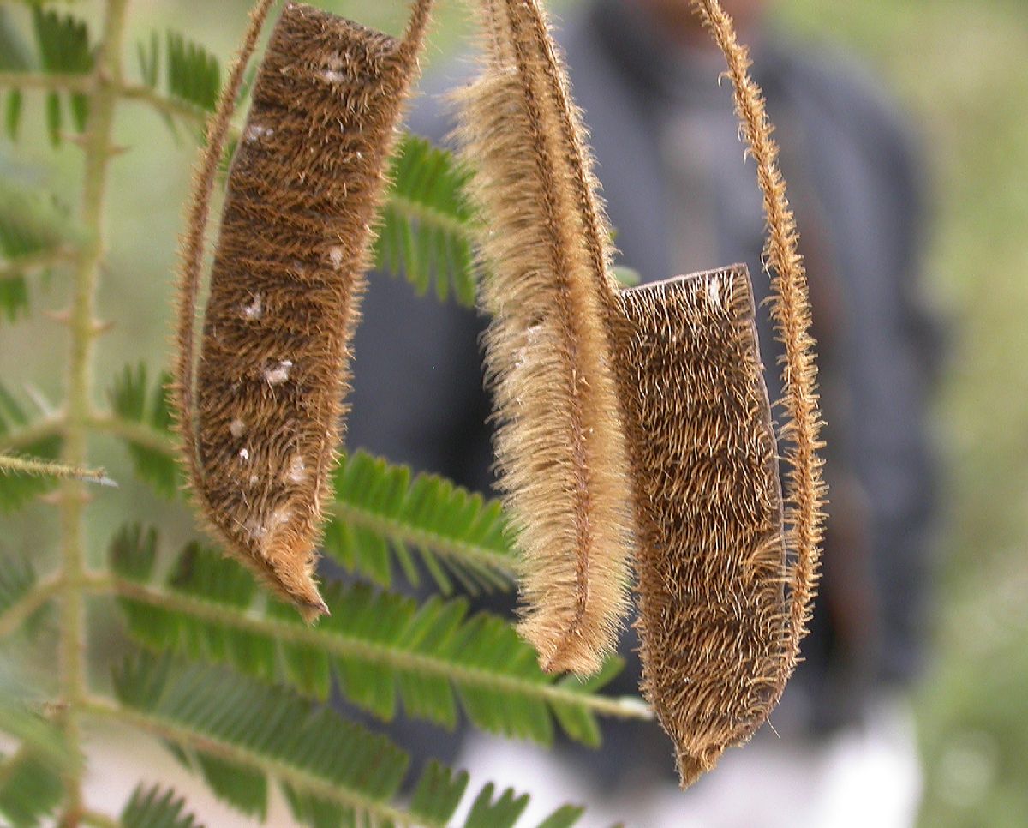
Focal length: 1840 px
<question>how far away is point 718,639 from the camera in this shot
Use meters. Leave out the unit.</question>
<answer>0.140</answer>
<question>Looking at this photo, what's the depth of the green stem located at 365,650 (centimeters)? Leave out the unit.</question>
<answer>17.4</answer>
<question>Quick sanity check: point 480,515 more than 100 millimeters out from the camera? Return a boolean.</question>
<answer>true</answer>
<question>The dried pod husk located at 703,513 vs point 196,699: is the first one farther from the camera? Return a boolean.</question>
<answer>false</answer>
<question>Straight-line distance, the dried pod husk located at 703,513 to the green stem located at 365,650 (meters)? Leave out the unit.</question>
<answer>0.047</answer>
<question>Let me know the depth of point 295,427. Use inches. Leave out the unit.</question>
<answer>5.6</answer>
